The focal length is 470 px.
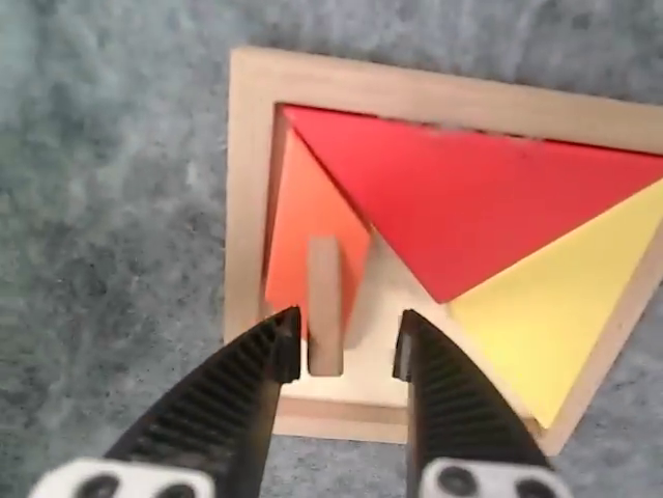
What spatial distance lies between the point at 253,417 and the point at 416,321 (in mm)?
52

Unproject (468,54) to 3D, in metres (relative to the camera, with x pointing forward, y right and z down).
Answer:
(0.109, 0.029, -0.045)

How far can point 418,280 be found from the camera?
129 mm

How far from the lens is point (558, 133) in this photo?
108 millimetres

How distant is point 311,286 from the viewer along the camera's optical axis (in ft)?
0.406

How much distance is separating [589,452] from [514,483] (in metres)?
0.130

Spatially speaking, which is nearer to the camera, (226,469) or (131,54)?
(226,469)

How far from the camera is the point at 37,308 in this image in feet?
0.480

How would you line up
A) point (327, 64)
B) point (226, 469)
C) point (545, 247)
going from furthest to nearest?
point (545, 247) > point (327, 64) > point (226, 469)

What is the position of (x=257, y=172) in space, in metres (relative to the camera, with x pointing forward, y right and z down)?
(0.116, -0.021, -0.019)

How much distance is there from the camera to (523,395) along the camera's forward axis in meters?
0.152

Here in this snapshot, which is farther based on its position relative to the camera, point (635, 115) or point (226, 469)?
point (635, 115)

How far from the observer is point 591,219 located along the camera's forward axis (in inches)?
4.69

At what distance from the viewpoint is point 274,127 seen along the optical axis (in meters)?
0.111

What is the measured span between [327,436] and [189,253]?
0.257ft

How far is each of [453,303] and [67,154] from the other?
0.364ft

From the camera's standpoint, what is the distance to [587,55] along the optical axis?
0.108 m
